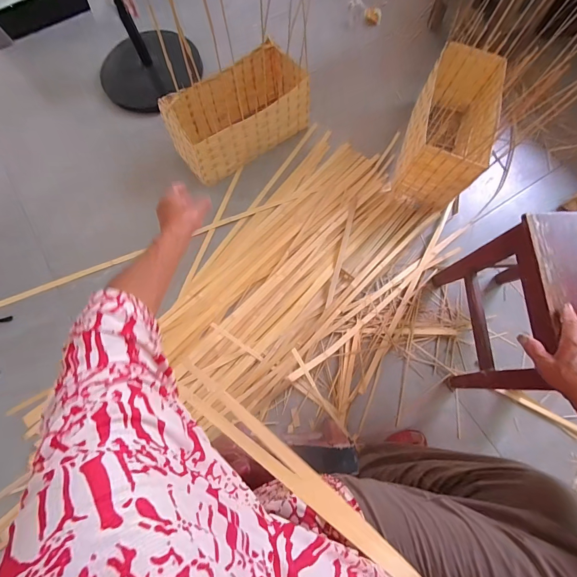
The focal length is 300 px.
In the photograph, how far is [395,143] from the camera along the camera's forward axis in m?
1.008

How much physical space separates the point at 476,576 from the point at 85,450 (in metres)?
0.376

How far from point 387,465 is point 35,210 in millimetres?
1264

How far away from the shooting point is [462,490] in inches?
16.90

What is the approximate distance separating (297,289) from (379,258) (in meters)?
0.274

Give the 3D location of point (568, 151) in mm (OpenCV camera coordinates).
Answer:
(948, -466, 1004)

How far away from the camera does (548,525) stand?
13.33 inches

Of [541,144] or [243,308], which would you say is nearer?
[243,308]

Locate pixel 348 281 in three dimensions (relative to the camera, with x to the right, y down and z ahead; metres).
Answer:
(0.174, -0.021, 0.864)

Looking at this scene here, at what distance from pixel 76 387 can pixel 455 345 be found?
0.888m

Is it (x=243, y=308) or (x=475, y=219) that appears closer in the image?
(x=243, y=308)

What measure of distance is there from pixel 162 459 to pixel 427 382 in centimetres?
77.9

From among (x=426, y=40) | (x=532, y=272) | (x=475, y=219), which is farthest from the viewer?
(x=426, y=40)

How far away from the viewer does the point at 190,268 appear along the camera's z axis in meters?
0.900

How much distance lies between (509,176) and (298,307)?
2.828 ft

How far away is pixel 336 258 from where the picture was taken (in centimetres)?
86.8

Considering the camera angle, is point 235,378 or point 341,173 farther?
point 341,173

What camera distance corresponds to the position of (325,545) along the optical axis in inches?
9.54

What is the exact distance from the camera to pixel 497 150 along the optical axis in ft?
3.228

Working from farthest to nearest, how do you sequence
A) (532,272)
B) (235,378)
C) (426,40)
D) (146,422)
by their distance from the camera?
(426,40)
(235,378)
(532,272)
(146,422)

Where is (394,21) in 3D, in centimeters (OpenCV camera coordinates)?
(45.0, -113.7, 126.2)

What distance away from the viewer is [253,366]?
0.806 metres

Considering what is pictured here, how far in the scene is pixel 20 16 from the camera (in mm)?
1134
